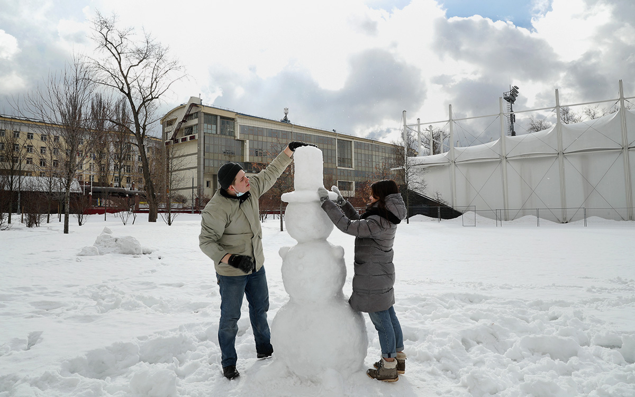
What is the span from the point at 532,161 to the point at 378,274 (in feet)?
80.6

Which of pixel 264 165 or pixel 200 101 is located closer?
pixel 264 165

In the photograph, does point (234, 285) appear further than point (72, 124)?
No

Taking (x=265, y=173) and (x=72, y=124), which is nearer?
(x=265, y=173)

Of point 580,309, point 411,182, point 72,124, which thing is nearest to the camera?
point 580,309

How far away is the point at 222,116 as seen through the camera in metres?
46.5

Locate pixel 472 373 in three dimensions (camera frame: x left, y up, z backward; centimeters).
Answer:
(-128, -145, -277)

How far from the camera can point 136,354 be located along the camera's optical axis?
10.5 ft

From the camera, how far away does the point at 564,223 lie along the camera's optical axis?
70.2 feet

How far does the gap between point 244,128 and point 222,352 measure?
155 ft

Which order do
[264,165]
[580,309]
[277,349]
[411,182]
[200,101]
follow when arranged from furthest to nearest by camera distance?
[200,101] > [411,182] > [264,165] > [580,309] > [277,349]

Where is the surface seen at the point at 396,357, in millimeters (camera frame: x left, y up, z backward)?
(-655, -1320, -2783)

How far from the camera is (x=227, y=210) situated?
2.84 meters

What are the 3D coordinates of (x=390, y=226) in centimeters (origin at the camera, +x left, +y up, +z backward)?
(-58, -23, -268)

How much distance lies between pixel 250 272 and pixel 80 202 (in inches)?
901

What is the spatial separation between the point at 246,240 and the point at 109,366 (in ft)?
5.53

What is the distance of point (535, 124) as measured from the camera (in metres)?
39.8

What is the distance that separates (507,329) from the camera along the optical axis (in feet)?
12.2

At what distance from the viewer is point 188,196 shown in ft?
156

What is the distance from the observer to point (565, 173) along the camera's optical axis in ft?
70.6

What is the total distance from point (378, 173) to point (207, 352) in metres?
23.1

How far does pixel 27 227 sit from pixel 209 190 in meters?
32.8

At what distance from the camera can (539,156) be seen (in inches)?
872
